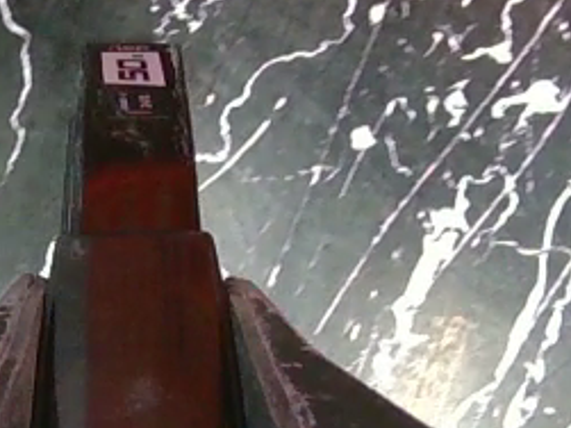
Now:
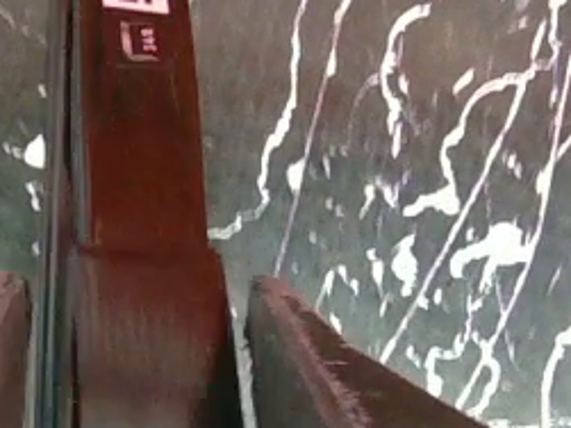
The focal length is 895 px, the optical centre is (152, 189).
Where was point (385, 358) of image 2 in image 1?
[426, 177]
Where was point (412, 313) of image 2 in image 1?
[455, 142]
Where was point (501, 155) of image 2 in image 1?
[555, 20]
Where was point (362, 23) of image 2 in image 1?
out of view
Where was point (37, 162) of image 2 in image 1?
out of view
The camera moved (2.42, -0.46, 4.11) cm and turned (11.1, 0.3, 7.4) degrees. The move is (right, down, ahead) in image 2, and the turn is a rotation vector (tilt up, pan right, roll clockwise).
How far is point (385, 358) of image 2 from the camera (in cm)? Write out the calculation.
Same point in image 1: (426, 177)
Lens distortion: small
Corrected for the turn = (426, 177) rotated by (-11.1, -0.3, -7.4) degrees = (432, 316)
Shift in x = 432 - 385 = 47 px
Pixels from centre = 432 - 152 = 280 px
Depth = (focal length · move right - pixels from centre · move ahead) / shift = (895 · 2.42 - 280 · 4.11) / 47 = (2165.9 - 1150.8) / 47 = 1015.1 / 47 = 21.6 cm
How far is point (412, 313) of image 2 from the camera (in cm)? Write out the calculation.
Same point in image 1: (455, 142)
Lens distortion: small
Corrected for the turn = (455, 142) rotated by (-11.1, -0.3, -7.4) degrees = (454, 277)
Shift in x = 454 - 412 = 42 px
Pixels from centre = 454 - 152 = 302 px
Depth = (focal length · move right - pixels from centre · move ahead) / shift = (895 · 2.42 - 302 · 4.11) / 42 = (2165.9 - 1241.22) / 42 = 924.68 / 42 = 22.0 cm
